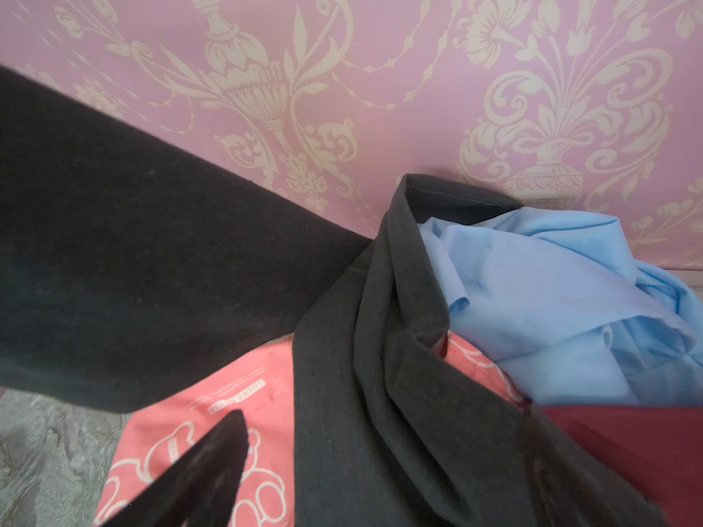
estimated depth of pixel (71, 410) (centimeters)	50.2
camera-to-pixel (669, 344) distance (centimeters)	18.4
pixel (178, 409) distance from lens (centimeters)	20.5
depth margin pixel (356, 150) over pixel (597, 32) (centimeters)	13.8
